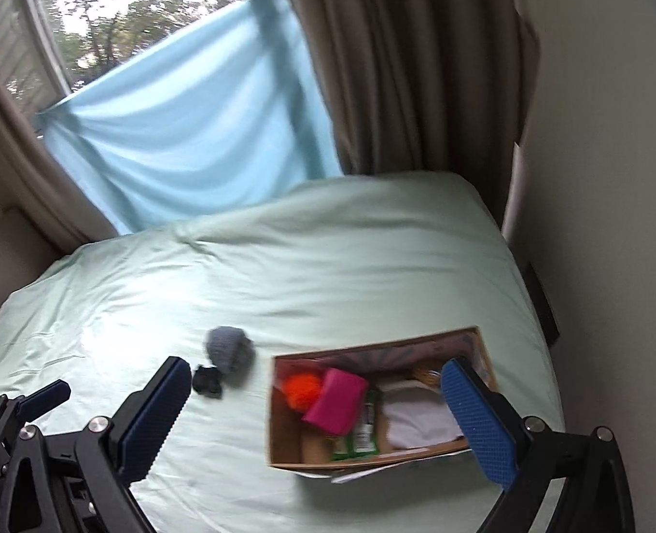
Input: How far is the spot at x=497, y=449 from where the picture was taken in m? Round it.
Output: 0.07 m
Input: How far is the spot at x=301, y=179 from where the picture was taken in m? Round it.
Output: 1.10 m
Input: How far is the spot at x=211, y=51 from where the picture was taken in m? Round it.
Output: 0.70 m
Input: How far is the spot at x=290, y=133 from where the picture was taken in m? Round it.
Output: 0.95 m
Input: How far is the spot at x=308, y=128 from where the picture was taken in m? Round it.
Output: 0.94 m
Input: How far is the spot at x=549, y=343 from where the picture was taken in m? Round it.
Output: 0.62 m
